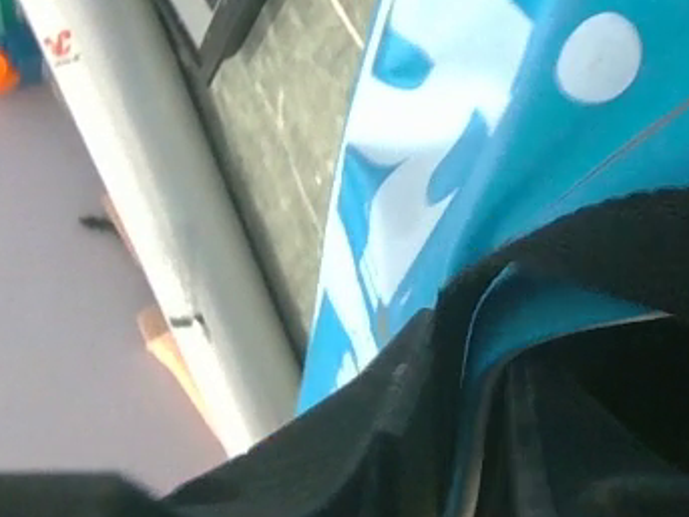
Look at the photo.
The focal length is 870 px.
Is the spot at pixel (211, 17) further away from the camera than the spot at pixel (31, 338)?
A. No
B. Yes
A
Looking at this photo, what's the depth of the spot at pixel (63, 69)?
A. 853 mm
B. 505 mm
B
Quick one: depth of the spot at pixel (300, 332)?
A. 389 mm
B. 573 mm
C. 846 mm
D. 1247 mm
B
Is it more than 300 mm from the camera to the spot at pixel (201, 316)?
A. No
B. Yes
B
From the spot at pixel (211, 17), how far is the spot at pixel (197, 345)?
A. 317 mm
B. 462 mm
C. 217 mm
C
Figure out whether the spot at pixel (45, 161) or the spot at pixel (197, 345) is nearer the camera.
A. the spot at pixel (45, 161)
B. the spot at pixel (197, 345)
B
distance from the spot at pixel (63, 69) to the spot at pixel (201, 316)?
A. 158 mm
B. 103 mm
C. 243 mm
A
